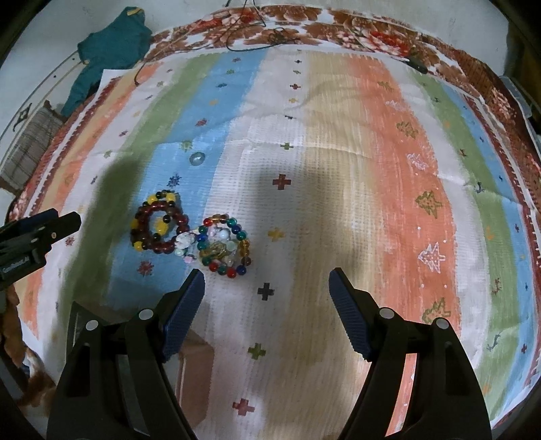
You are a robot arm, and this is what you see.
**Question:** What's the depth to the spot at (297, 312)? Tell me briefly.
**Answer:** Close to 17.2 centimetres.

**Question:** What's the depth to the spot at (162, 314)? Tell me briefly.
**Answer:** Close to 7.1 centimetres.

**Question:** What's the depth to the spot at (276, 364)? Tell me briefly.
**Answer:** Close to 15.1 centimetres.

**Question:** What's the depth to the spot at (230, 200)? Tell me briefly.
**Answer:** Close to 22.7 centimetres.

